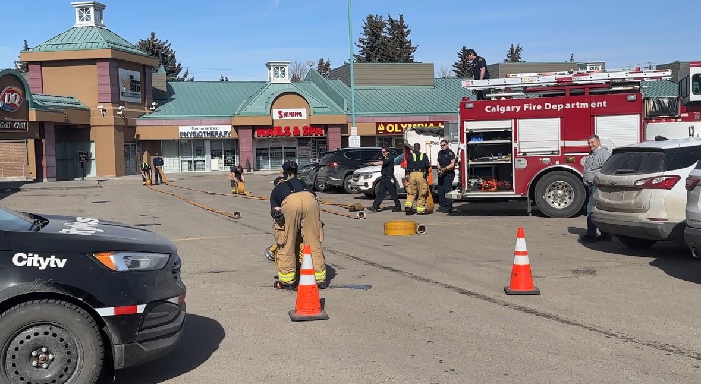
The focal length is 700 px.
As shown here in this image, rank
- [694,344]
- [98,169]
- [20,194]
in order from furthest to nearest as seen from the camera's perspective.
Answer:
[98,169] → [20,194] → [694,344]

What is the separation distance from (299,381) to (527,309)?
3077 millimetres

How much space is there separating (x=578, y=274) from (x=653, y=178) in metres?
1.86

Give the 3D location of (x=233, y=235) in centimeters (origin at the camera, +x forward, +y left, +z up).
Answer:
(1394, 234, -86)

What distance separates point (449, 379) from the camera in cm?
513

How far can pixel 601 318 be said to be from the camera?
686cm

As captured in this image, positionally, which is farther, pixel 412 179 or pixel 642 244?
pixel 412 179

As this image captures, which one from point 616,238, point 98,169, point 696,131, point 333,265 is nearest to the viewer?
point 333,265

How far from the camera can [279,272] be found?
838cm

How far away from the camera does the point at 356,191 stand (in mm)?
23375

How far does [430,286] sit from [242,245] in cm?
486

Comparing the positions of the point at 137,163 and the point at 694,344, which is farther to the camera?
the point at 137,163

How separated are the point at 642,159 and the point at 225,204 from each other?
14.6 meters

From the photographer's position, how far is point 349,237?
13.3 metres

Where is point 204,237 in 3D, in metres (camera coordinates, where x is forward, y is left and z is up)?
(13.63, 2.85, -0.89)

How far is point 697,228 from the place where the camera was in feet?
27.1

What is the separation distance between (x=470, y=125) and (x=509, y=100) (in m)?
1.04

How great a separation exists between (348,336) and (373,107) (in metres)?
42.9

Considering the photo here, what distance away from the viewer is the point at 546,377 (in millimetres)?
5164

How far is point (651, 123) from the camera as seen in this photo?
50.4 ft

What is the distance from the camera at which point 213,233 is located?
1420cm

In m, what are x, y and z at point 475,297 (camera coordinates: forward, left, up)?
(7.85, -1.41, -1.19)

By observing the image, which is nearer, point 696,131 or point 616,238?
point 616,238
